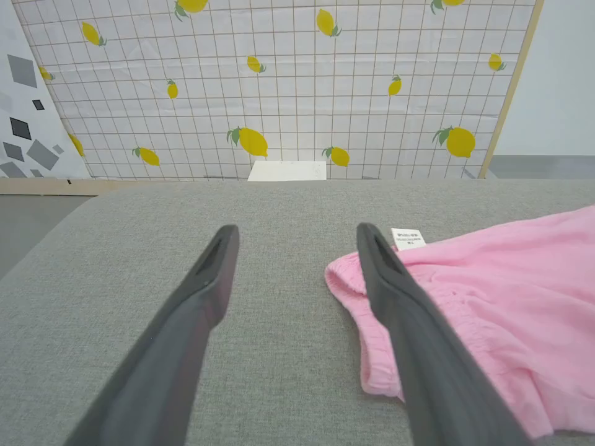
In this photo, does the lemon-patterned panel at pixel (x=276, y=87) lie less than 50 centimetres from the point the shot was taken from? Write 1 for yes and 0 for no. 0
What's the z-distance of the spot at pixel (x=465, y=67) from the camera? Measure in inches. 28.9 inches, roughly.
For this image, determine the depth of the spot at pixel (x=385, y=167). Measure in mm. I'd estimate 911 millimetres.
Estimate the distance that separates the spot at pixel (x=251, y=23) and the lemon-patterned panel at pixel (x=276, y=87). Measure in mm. About 154 millimetres apart.
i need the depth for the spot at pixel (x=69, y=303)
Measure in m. 0.259 metres or so.
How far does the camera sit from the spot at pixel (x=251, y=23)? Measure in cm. I'd estimate 69.5 centimetres.
